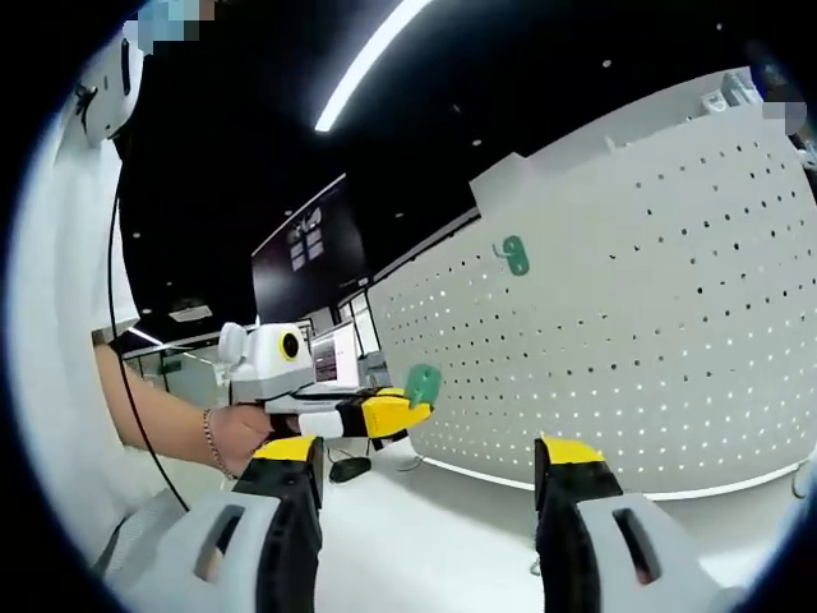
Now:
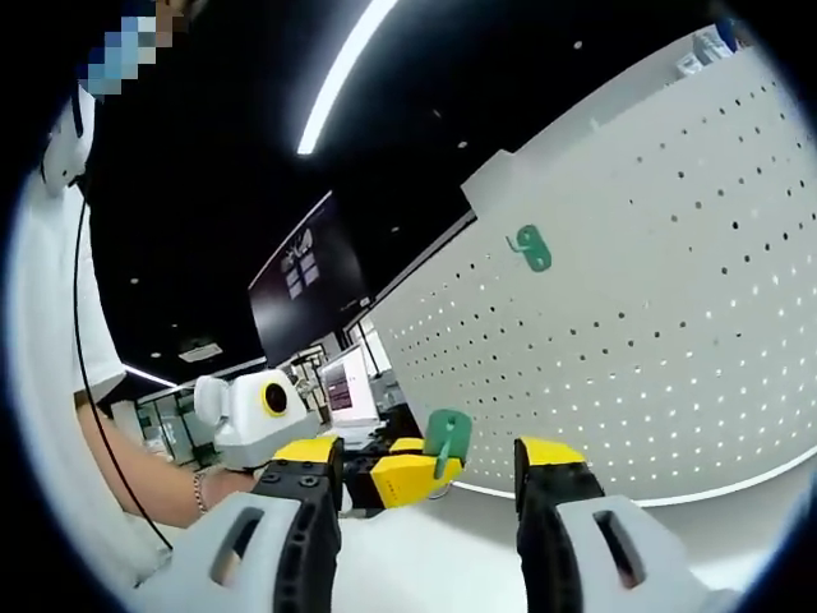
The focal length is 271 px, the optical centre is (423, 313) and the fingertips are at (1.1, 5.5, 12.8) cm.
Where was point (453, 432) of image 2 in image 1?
[426, 383]
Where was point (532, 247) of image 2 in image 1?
[515, 254]
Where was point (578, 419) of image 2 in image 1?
[548, 406]
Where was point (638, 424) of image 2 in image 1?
[610, 417]
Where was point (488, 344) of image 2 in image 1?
[469, 331]
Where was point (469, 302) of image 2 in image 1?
[457, 293]
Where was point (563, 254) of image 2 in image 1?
[543, 263]
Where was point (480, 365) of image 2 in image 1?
[460, 350]
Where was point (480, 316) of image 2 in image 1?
[465, 306]
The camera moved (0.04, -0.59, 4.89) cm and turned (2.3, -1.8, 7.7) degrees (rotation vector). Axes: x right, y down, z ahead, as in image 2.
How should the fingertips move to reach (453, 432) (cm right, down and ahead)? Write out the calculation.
Same point in image 1: (426, 383)
Lens distortion: too large to triangulate
Depth by eye ≈ 12.6 cm
Right of the camera ≈ 1.5 cm
Down from the camera ≈ 6.0 cm
From the fingertips = (right, down, depth) - fingertips = (1.5, 6.0, 12.6) - (1.1, 5.5, 12.8) = (0.4, 0.5, -0.2) cm
Between the fingers? yes
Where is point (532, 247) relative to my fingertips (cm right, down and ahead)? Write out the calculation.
Same point in image 1: (515, 254)
Lens distortion: too large to triangulate
Depth by eye ≈ 23.2 cm
Right of the camera ≈ 10.2 cm
Down from the camera ≈ -6.2 cm
From the fingertips = (right, down, depth) - fingertips = (10.2, -6.2, 23.2) - (1.1, 5.5, 12.8) = (9.1, -11.7, 10.4) cm
Between the fingers? no
